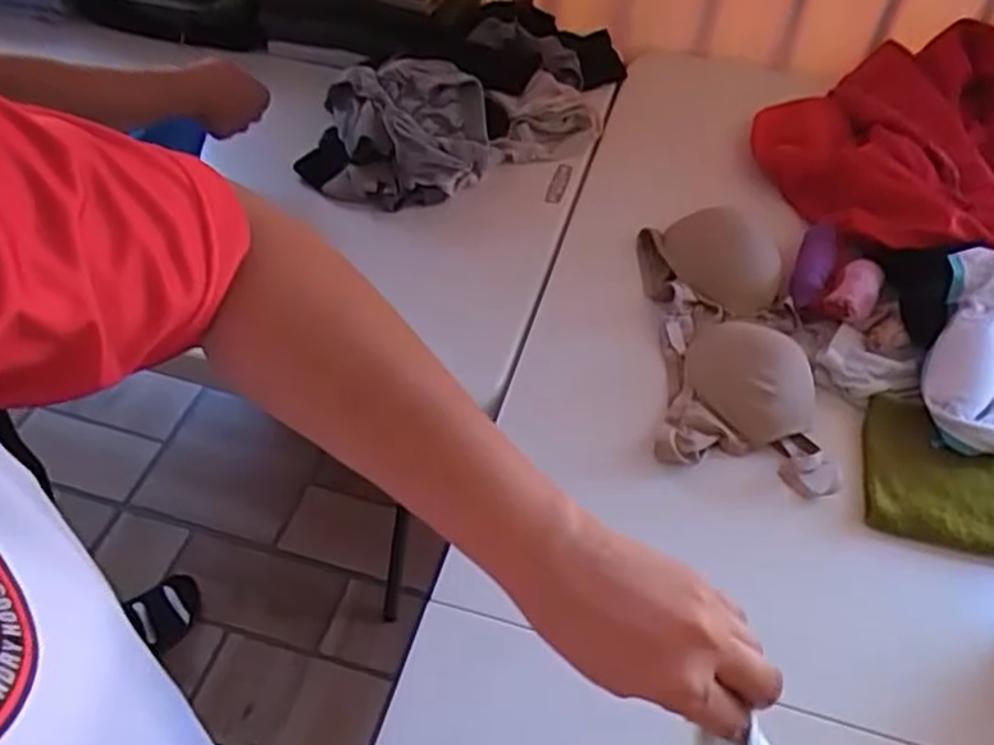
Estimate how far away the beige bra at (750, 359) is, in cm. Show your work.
Opposite edges: (728, 207), (803, 497)
Real size ≈ 29.3 cm
Apparent size = √((803 − 728)² + (497 − 207)²) = 300 px
Focal length ≈ 810 px
Depth = focal length × real size / apparent size = 810 × 29.3 / 300 = 79.1 cm
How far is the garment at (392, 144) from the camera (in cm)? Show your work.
Opposite edges: (295, 163), (488, 163)
Real size ≈ 22.1 cm
Apparent size = 488 − 295 = 193 px
Depth = focal length × real size / apparent size = 810 × 22.1 / 193 = 92.8 cm
